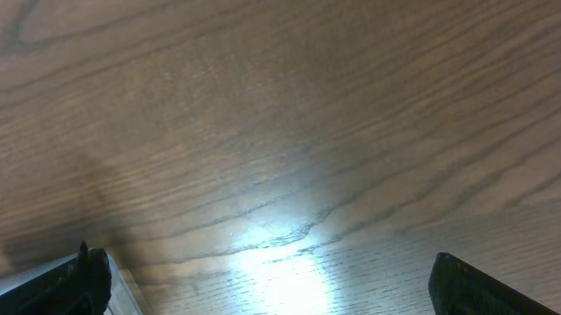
The distance between the lens and the point at x=93, y=134 is 26.3 centimetres.
A straight line from the point at x=471, y=119 to the point at x=26, y=20 would be 34.2 centimetres long.
The range offset of the point at x=220, y=230 beyond the point at x=36, y=305 is 20.6 centimetres.
The Euclidean distance from the point at x=36, y=305 to the point at x=220, y=230 measures 20.8 centimetres.
